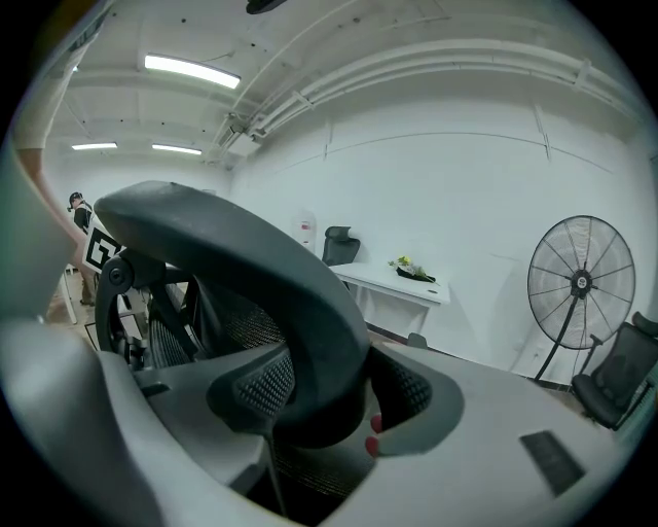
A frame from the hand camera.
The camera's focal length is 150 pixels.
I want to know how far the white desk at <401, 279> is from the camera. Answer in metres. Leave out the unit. 1.28
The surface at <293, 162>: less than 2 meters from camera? no
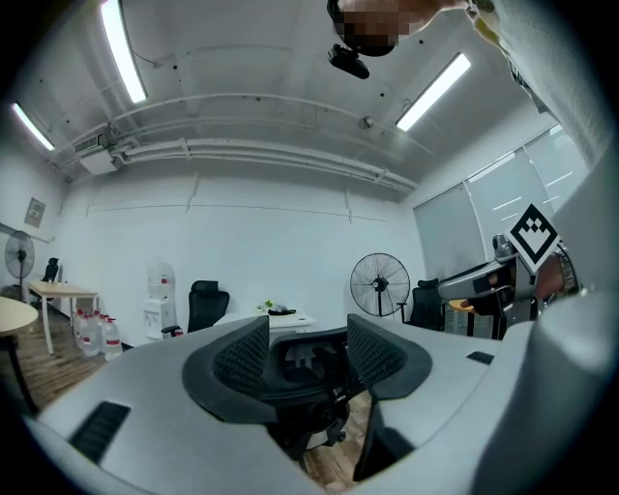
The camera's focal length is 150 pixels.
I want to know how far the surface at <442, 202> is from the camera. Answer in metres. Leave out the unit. 2.27
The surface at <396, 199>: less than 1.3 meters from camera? no
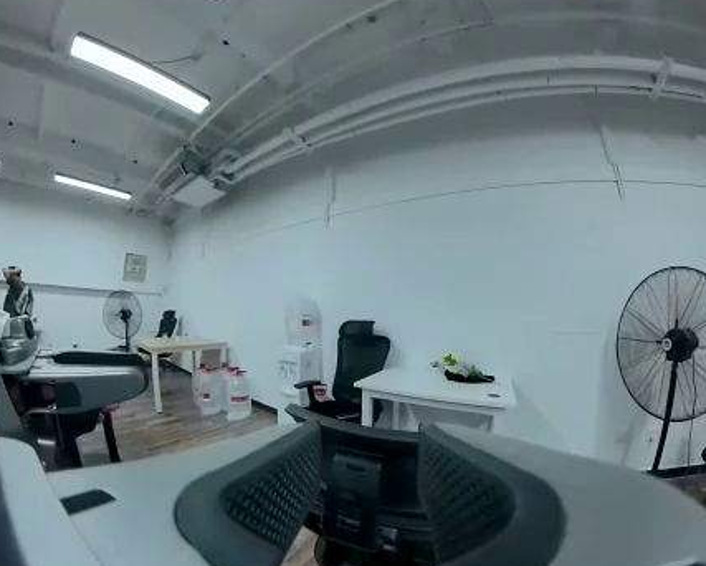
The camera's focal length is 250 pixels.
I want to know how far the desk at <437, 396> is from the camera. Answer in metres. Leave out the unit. 1.36
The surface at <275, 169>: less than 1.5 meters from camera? no
